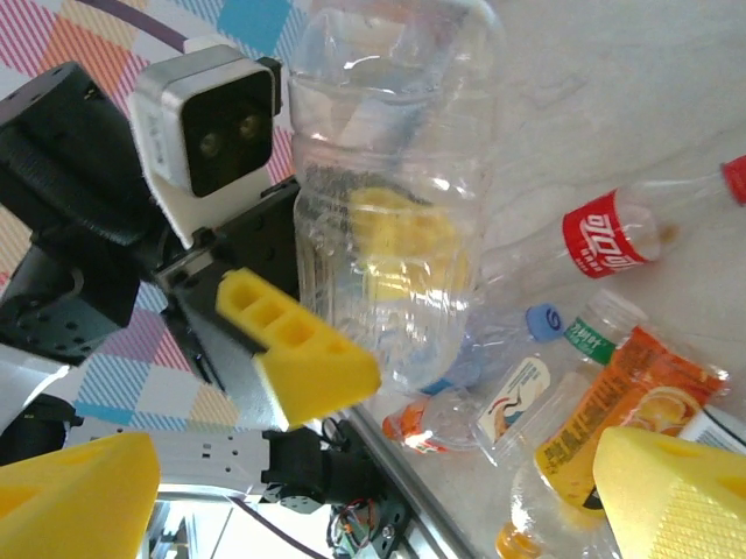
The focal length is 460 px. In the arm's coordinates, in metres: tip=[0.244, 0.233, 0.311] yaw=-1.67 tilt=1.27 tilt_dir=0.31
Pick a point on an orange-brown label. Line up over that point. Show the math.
Orange-brown label: pixel (648, 389)
Where the gripper would land: right of the picture
Error right in the picture ≈ -0.037 m
Error up in the picture ≈ 0.080 m
Picture right, in the arm's axes = (cos(yaw), sin(yaw)) = (cos(-1.67), sin(-1.67)) = (-0.099, -0.995)
Picture up, in the arm's axes = (-sin(yaw), cos(yaw)) = (0.995, -0.099)
Move = error right · picture right + error up · picture up = -0.037 · (-0.099, -0.995) + 0.080 · (0.995, -0.099) = (0.083, 0.029) m
Target = tip + move = (0.244, 0.233) + (0.083, 0.029) = (0.327, 0.262) m
Distance to move = √(0.083² + 0.029²) = 0.088 m
Already lined up (within 0.02 m)? 0.088 ≥ 0.02, so no
